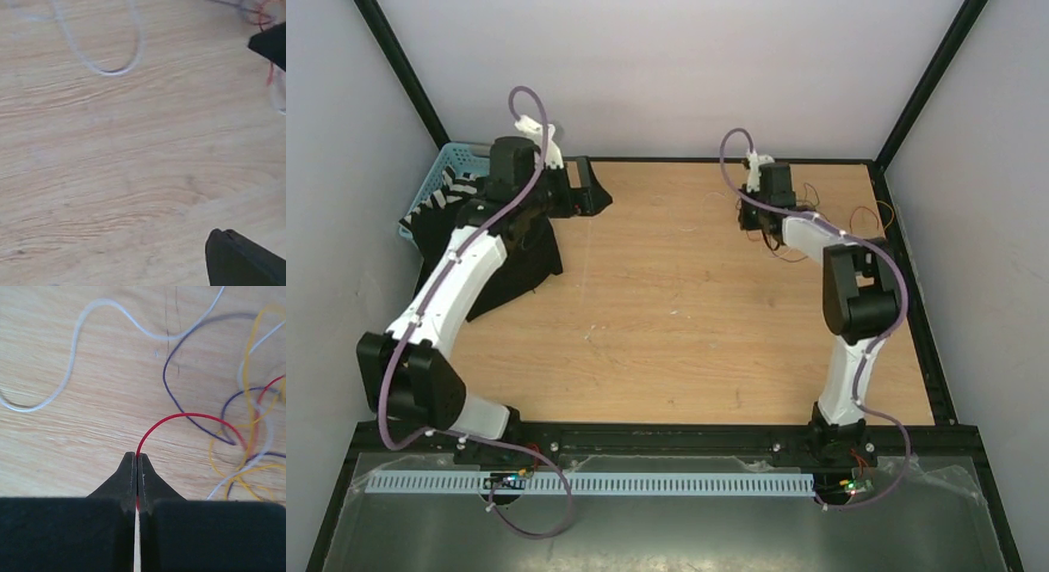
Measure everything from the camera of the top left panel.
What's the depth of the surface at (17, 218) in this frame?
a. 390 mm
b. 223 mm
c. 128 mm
a
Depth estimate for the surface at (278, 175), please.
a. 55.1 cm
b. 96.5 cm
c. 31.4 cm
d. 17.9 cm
a
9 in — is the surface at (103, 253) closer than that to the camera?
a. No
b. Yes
a
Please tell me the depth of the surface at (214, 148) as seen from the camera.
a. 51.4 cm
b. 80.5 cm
a
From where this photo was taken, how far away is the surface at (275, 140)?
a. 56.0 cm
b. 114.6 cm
a
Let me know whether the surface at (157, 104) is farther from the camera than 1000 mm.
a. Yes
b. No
b
